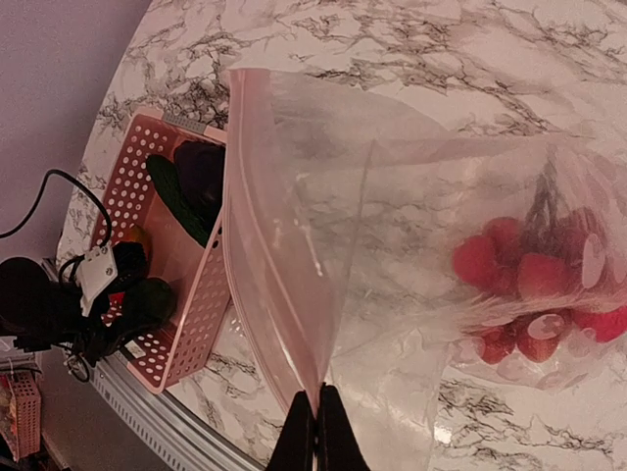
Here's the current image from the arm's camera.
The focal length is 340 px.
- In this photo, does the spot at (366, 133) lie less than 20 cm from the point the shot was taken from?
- no
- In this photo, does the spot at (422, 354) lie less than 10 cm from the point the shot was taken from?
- no
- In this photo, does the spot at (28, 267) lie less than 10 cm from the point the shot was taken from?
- no
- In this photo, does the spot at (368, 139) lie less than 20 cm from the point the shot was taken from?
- no
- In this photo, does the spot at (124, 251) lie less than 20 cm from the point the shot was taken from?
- no
